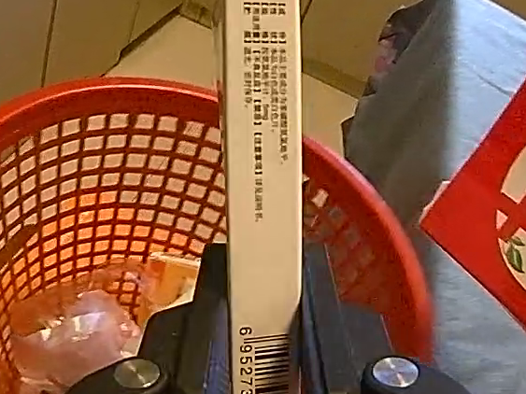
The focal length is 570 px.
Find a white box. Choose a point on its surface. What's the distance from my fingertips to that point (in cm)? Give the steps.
Where the fingertips would meet: at (264, 261), depth: about 13.1 cm
White box: at (262, 238), depth: about 10.0 cm
Ahead = object depth - fingertip depth = 10.0 - 13.1 = -3.1 cm
Right of the fingertips: about 0.0 cm
Down from the fingertips: about -1.2 cm
Distance = sqrt(ahead^2 + right^2 + down^2) = sqrt((-3.1)^2 + 0.0^2 + (-1.2)^2) = 3.3 cm
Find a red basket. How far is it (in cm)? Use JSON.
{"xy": [47, 182], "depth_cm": 26.8}
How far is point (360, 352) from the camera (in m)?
0.086
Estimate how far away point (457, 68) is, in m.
0.438
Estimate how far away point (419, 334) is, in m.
0.211
